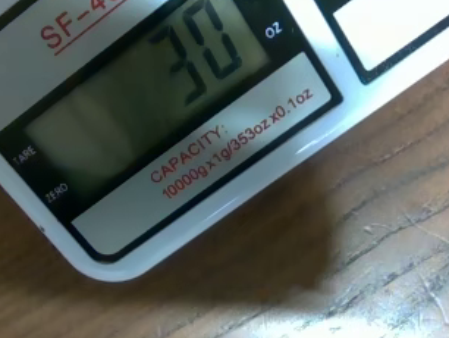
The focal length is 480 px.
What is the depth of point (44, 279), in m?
0.130
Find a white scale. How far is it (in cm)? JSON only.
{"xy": [140, 78], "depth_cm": 10.1}
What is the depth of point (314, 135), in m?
0.107
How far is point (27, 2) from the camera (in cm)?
9.5
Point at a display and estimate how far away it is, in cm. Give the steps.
Location: (116, 116)
Endpoints: (56, 167), (243, 17)
Size in pixels = sqrt((243 - 56)^2 + (167 - 17)^2) = 240 px
True size ≈ 5.1 cm
Distance = focal length * true size / size in pixels = 480 * 5.1 / 240 = 10.2 cm
